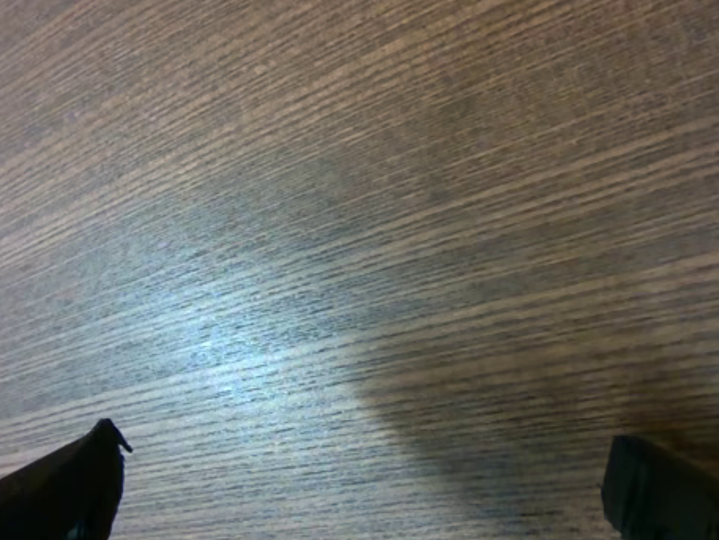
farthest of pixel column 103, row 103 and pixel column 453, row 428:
Pixel column 103, row 103.
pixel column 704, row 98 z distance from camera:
10cm.
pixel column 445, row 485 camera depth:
12cm.
